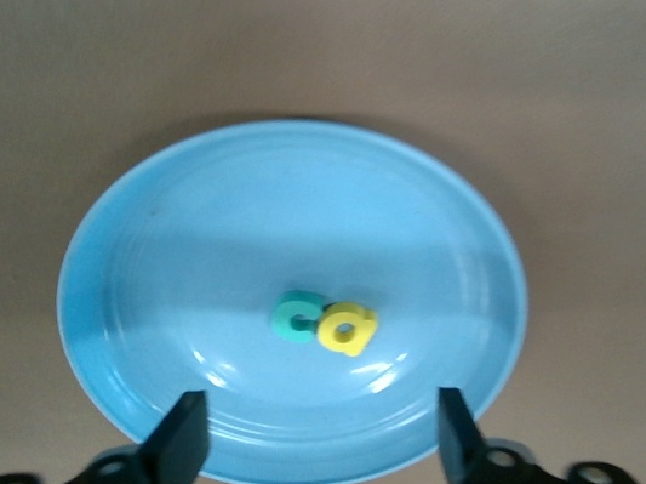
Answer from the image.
the blue plate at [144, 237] L/R of the gripper:
Left
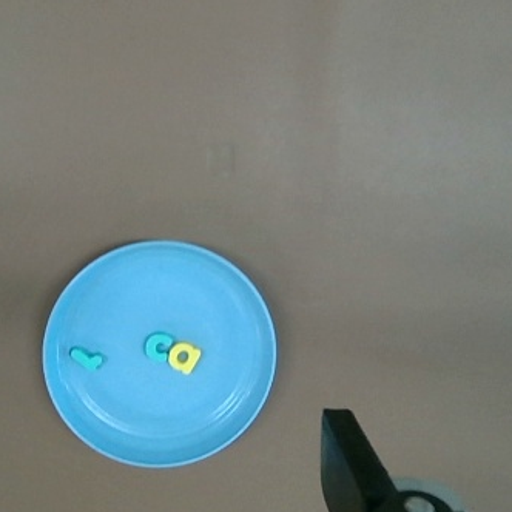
the sky-blue plate at [229, 303] L/R of the gripper:
Right
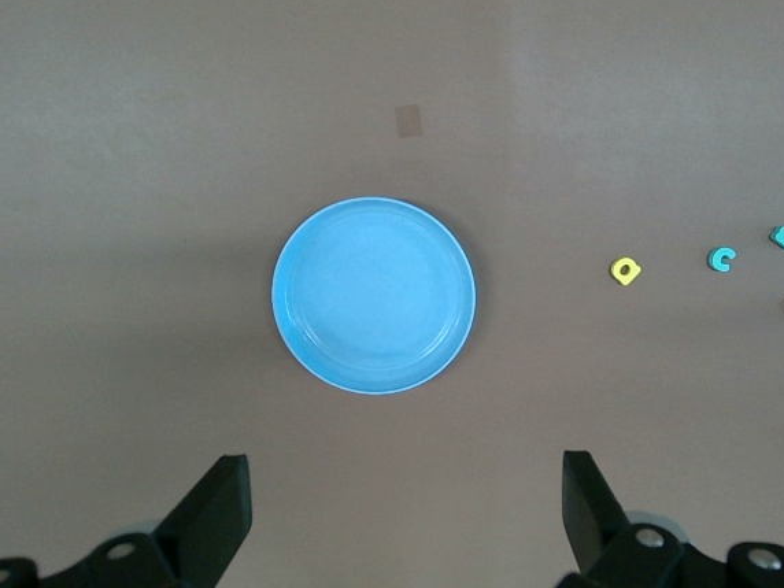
the blue plate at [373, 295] L/R of the gripper:
Left
